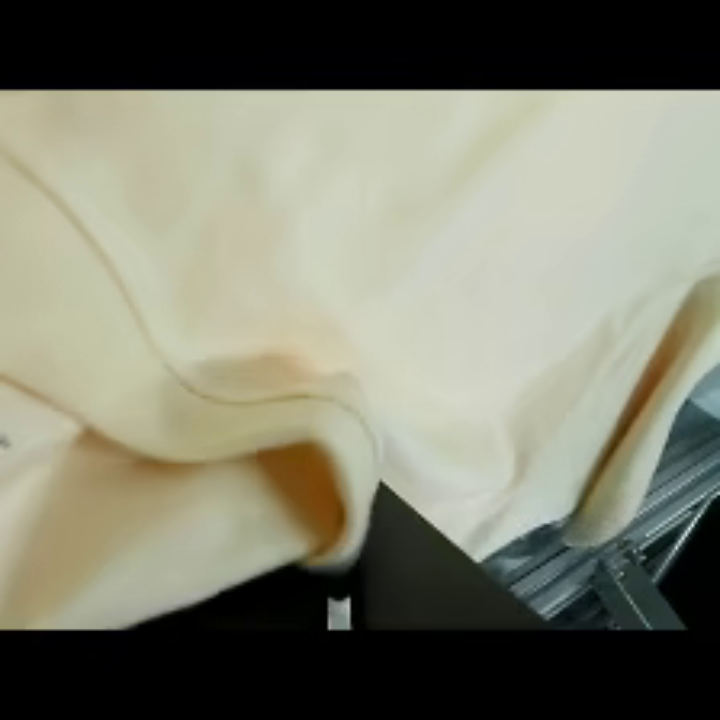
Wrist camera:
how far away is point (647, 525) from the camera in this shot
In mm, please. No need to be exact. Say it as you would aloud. Four hundred fifty-four millimetres.
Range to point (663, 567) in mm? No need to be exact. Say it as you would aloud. Five hundred thirty millimetres.
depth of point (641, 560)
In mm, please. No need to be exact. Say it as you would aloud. Four hundred twenty-five millimetres.
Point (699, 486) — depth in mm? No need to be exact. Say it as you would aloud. Four hundred eighty-eight millimetres.
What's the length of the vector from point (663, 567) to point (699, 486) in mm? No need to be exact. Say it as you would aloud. Seventy-four millimetres.
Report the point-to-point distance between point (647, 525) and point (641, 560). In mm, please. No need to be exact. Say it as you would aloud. Thirty-five millimetres.
